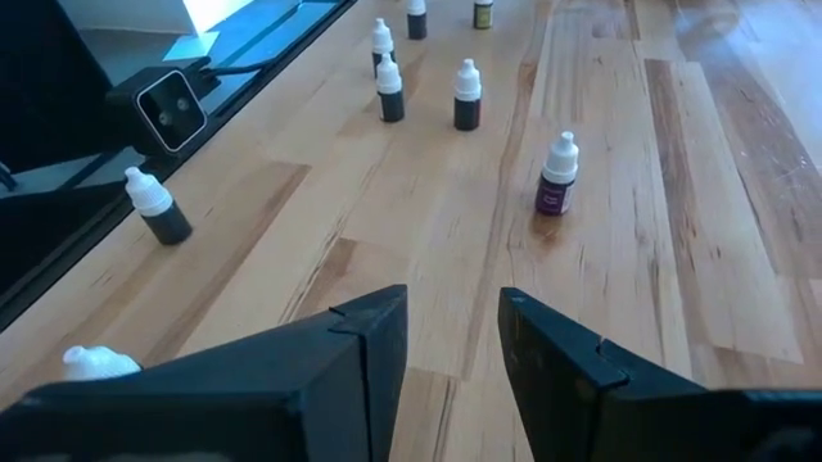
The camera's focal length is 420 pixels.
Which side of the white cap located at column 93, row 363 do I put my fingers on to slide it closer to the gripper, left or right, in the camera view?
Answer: Left
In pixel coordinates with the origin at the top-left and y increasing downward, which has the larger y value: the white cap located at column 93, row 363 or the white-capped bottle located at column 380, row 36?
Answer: The white cap
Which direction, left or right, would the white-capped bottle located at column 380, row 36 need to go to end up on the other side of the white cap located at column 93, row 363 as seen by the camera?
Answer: Left
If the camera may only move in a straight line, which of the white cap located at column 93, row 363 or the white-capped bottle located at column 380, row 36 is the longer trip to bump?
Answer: The white-capped bottle
